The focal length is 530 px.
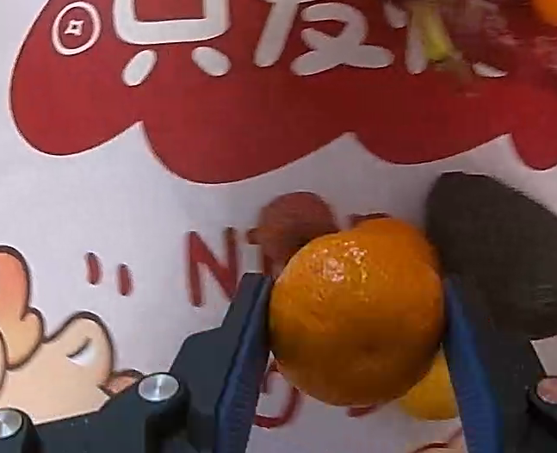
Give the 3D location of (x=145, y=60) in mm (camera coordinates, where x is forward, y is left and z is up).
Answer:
(237, 65, 76)

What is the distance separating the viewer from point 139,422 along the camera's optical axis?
7.3 centimetres

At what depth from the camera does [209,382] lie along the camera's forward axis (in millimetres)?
83

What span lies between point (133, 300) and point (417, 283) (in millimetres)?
148

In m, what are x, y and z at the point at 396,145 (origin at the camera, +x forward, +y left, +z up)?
(0.240, -0.055, 0.037)

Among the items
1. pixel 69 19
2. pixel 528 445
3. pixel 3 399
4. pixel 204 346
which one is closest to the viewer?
pixel 528 445

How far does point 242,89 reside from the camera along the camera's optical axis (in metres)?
0.239

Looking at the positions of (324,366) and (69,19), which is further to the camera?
(69,19)

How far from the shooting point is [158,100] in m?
0.235

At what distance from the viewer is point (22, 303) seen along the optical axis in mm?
215

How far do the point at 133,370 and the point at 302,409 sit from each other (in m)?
0.073

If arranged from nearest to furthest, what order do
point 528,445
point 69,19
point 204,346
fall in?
1. point 528,445
2. point 204,346
3. point 69,19

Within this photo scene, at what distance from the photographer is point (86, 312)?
21.7cm

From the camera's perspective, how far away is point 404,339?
0.103m

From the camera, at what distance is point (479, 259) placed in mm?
190

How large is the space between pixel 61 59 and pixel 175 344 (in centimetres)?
14.3

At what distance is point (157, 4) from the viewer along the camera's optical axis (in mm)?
242

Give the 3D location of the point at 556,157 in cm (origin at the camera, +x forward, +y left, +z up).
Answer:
(24.7, -14.4, 3.4)

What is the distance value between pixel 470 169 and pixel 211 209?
12.3 cm

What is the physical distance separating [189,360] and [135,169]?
0.509 ft

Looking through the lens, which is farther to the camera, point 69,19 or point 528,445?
point 69,19

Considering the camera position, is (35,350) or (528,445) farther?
(35,350)

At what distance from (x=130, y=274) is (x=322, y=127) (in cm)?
10.8
